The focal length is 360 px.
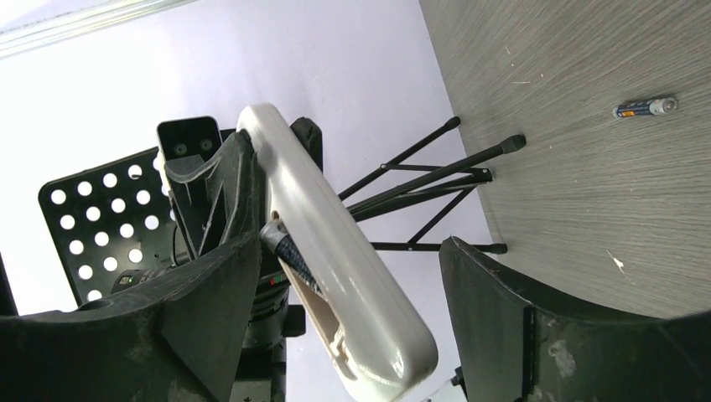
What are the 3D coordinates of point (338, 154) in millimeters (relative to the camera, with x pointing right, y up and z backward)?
(-38, 93, -711)

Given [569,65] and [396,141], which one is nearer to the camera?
[569,65]

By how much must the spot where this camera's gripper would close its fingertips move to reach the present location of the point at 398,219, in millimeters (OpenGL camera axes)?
(85, -17, -578)

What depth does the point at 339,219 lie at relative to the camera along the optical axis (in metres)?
0.125

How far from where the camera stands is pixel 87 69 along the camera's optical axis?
0.712m

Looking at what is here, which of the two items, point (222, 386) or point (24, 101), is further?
point (24, 101)

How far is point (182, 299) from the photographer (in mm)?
82

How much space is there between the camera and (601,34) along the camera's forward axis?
264mm

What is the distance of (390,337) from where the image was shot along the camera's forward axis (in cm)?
10.4

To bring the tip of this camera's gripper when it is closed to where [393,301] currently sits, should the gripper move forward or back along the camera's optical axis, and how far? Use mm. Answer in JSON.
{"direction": "back", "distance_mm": 40}

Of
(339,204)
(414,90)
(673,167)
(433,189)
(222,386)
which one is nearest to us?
(222,386)

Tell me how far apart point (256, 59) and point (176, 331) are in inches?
28.38

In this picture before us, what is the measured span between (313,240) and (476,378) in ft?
0.213

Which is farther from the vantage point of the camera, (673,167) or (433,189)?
(433,189)

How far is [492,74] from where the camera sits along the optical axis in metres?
0.449

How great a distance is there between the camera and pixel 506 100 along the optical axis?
17.11 inches

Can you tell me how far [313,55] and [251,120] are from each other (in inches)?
24.19

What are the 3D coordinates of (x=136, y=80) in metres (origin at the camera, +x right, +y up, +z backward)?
(-0.438, 0.241, -0.711)

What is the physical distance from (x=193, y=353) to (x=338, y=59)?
699 mm

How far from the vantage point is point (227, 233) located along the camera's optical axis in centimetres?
15.1

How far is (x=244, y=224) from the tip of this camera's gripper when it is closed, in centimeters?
4.5

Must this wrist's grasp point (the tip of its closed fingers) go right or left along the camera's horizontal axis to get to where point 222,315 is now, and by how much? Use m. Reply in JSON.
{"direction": "left", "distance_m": 0.037}

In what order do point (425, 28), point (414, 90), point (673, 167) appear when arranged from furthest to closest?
point (414, 90) → point (425, 28) → point (673, 167)

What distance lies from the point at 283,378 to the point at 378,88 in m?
0.560

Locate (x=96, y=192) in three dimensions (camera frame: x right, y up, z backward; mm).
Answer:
(-423, 16, -580)

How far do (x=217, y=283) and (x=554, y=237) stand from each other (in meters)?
0.419

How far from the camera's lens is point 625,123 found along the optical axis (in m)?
0.267
